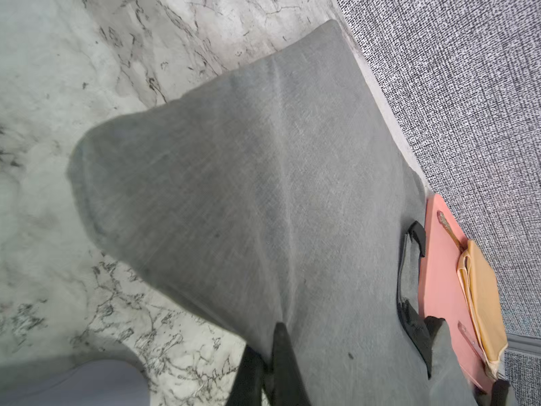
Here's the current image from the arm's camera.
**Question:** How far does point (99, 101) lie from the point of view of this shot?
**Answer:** about 5.7 inches

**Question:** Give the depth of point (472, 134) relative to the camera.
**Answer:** about 17.7 inches

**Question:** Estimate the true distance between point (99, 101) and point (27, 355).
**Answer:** about 5.6 inches

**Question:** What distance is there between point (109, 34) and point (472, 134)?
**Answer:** about 22.7 inches

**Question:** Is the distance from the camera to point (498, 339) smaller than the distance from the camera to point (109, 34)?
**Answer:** no

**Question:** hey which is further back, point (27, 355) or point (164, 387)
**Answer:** point (164, 387)

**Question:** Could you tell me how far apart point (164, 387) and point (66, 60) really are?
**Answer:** about 8.1 inches

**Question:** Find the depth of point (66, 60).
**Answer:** about 5.4 inches

